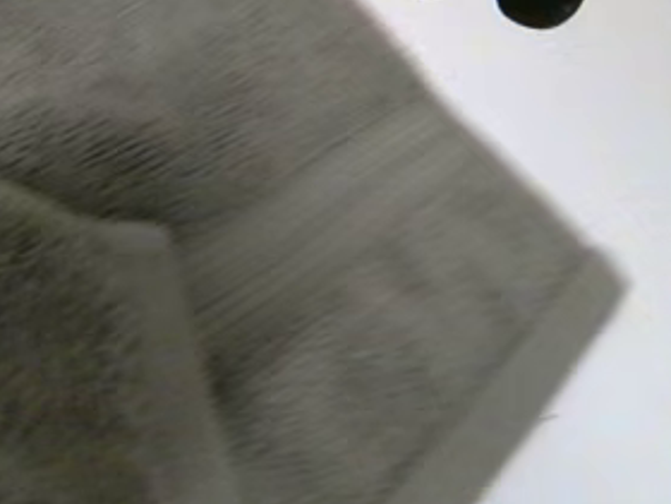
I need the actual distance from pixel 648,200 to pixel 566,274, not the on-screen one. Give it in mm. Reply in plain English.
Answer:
About 83 millimeters apart.
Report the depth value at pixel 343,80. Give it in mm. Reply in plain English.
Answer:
It's 394 millimeters away.
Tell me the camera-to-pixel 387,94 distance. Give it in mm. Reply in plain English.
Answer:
Approximately 404 millimeters.
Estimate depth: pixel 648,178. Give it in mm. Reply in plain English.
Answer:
I'd estimate 476 millimeters.
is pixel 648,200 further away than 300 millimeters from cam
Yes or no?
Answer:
Yes.
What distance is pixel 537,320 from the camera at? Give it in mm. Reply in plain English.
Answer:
Pixel 537,320 sits about 389 millimeters away.
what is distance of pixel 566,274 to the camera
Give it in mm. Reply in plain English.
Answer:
That's 411 millimeters.
